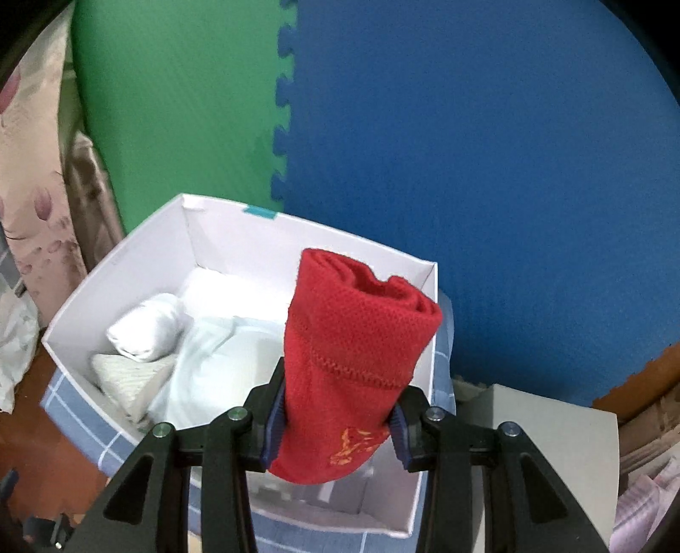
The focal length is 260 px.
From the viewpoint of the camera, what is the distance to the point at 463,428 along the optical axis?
2.65 inches

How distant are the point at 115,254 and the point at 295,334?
0.732ft

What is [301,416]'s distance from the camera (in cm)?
8.7

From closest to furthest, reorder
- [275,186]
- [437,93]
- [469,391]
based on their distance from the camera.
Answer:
[437,93] → [275,186] → [469,391]

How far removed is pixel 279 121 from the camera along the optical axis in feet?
0.967

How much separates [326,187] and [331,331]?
0.316 meters

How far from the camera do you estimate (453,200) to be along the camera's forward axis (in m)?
0.298

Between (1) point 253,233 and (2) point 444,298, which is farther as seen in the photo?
(2) point 444,298

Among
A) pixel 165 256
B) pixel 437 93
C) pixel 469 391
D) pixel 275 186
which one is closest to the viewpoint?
pixel 437 93

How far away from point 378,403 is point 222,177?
43.3cm

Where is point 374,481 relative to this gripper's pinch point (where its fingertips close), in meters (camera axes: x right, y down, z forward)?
(0.033, 0.128, 0.056)

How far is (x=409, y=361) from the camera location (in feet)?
0.260

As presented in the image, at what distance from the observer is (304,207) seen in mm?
381

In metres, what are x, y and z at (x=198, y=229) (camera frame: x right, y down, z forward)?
(-0.170, -0.080, 0.286)

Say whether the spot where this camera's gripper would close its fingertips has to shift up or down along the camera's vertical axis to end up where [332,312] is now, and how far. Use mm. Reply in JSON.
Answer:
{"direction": "up", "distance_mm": 31}

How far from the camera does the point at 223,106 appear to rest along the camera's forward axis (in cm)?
29.1

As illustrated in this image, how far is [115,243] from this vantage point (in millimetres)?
504

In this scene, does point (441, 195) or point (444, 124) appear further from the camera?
point (441, 195)

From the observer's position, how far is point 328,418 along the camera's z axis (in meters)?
0.084

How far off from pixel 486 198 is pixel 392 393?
30.1 centimetres

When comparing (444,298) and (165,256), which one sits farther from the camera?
(444,298)

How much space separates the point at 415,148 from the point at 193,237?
299 millimetres

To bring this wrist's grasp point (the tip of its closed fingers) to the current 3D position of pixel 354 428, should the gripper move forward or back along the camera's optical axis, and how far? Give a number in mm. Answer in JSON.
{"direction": "back", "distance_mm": 41}

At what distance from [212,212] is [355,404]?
26.6 centimetres

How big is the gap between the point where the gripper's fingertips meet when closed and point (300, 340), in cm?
5.0

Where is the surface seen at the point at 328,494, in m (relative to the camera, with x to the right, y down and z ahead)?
(-0.007, 0.181, 0.185)

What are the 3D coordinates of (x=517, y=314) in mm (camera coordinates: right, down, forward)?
(315, 37, 375)
